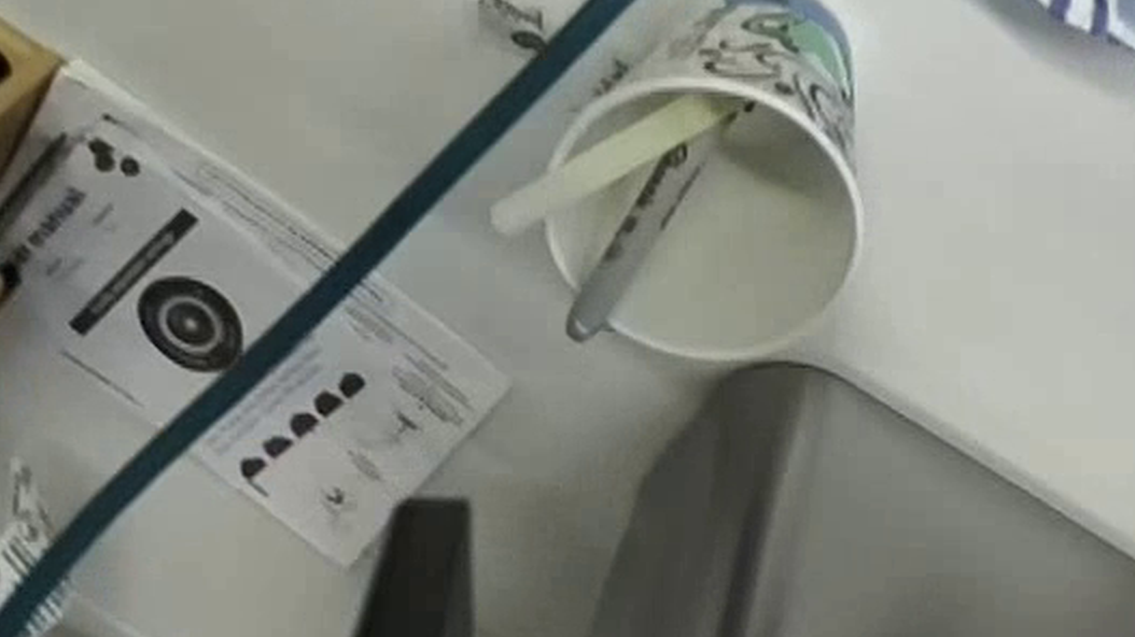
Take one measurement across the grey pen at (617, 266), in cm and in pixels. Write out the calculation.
Actual span ≈ 6.8 cm
Edges: (572, 339), (698, 138)
Span in the image = √((698 − 572)² + (339 − 138)²) = 237 px
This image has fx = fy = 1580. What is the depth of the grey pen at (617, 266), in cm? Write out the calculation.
Depth = focal length × actual span ÷ span in the image = 1580 × 6.8 ÷ 237 = 45.3 cm
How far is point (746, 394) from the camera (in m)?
0.570
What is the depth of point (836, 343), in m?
0.561
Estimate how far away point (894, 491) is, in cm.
53.7
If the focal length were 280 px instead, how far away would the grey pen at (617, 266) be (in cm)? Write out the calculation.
Depth = focal length × actual span ÷ span in the image = 280 × 6.8 ÷ 237 = 8.0 cm
